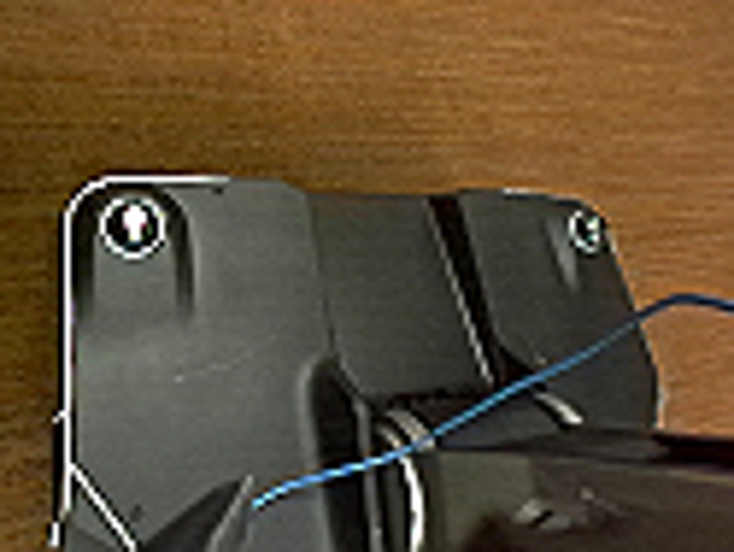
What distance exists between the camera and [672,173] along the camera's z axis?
1211 millimetres

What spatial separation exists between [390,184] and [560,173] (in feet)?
1.315

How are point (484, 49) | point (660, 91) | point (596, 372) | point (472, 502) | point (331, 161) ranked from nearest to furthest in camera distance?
point (472, 502), point (596, 372), point (331, 161), point (484, 49), point (660, 91)

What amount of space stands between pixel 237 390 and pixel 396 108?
66.7 cm

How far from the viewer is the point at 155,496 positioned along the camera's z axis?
0.401 metres

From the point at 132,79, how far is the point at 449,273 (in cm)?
55.7

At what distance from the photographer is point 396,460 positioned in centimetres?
40.3

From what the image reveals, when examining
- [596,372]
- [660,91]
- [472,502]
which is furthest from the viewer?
[660,91]

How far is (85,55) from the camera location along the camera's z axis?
2.487ft

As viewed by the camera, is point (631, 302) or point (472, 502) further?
point (631, 302)

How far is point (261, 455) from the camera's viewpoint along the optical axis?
0.438 meters

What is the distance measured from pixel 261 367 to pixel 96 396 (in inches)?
5.30

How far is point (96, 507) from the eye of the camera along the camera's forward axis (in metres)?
0.385

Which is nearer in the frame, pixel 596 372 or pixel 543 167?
pixel 596 372

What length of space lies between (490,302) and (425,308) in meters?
0.070

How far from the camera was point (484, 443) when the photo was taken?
427 mm

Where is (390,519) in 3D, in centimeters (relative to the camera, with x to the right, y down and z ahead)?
(1.7, 18.7, 41.2)

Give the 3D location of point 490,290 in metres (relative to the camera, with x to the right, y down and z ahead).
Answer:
(0.135, 0.016, 0.603)

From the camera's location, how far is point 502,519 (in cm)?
35.1

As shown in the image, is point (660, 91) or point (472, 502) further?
point (660, 91)

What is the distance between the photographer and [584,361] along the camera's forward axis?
61.7 centimetres

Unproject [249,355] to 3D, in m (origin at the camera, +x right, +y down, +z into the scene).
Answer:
(-0.104, 0.070, 0.464)

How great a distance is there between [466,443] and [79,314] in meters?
0.328
